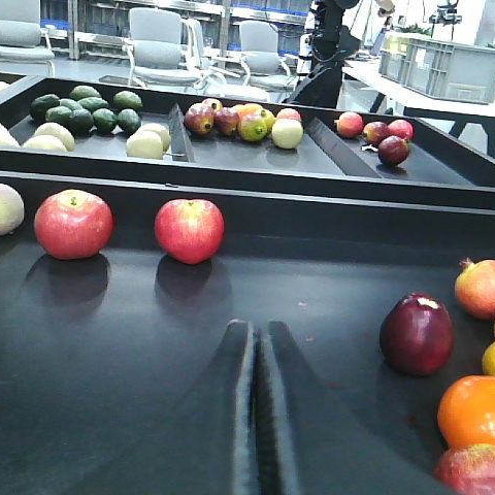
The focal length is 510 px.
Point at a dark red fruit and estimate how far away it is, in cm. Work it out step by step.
Pixel: (418, 332)
Edges: (416, 293), (416, 374)
Apparent span = 374 - 293 = 81 px
True span ≈ 8.6 cm
Distance = focal length × true span / apparent span = 510 × 8.6 / 81 = 54.1 cm
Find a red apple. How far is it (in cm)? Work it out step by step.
Pixel: (73, 224)
Edges: (74, 189), (74, 258)
Apparent span = 258 - 189 = 69 px
True span ≈ 9.4 cm
Distance = focal length × true span / apparent span = 510 × 9.4 / 69 = 69.5 cm
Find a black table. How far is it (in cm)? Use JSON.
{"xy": [114, 340], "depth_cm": 55.6}
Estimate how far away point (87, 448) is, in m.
0.425
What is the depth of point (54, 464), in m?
0.407
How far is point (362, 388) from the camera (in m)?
0.536
